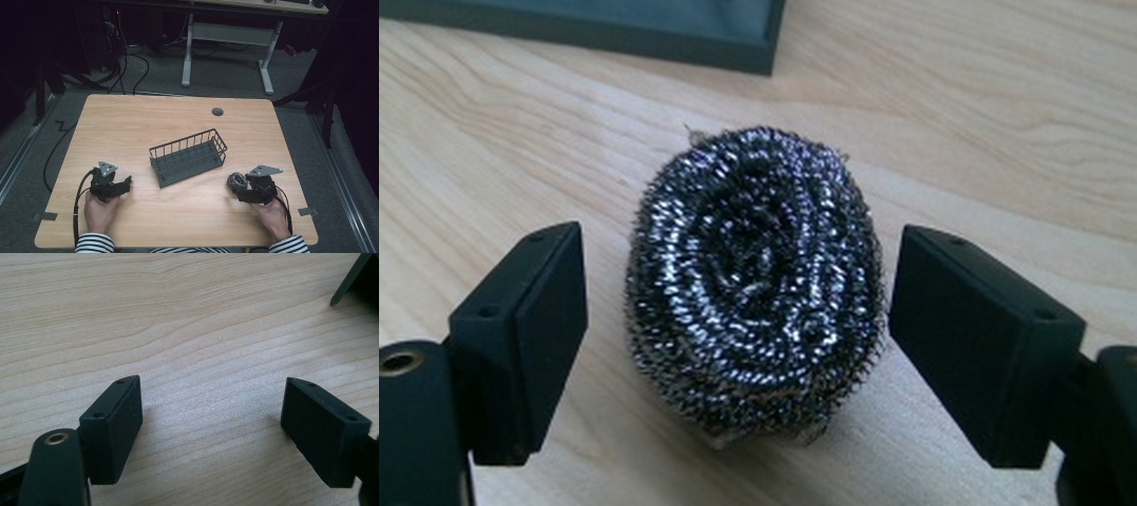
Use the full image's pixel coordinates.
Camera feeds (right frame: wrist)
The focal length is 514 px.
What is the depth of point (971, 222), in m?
0.147
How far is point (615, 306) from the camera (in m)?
0.137
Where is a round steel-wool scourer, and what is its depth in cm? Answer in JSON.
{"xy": [754, 283], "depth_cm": 9.6}
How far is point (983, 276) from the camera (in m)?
0.078
